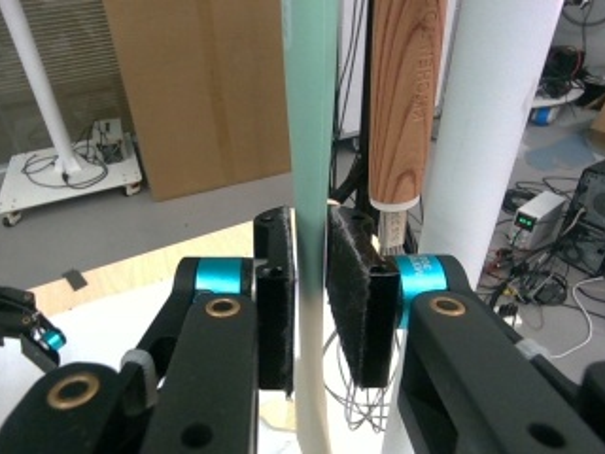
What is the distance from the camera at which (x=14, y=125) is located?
2112 millimetres

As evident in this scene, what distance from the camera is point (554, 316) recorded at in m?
1.365

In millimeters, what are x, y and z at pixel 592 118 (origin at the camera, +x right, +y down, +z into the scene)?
(1730, -653, 2607)

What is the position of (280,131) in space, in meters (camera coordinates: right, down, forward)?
(-0.110, -0.466, 2.002)

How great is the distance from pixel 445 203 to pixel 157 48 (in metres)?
1.723

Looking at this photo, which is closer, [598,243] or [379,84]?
[379,84]

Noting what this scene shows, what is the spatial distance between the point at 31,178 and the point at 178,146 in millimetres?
832

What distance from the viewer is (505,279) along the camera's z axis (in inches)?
58.59

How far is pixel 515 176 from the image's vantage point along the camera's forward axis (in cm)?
207.8

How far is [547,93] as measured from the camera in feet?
8.479

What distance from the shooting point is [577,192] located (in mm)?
1437

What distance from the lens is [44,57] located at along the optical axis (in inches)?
76.95

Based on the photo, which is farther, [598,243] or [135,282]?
[598,243]

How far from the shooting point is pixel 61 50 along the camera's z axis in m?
1.974

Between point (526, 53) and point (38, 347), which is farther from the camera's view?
point (38, 347)

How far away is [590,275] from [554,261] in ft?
0.357

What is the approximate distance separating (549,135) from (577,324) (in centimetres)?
147.2
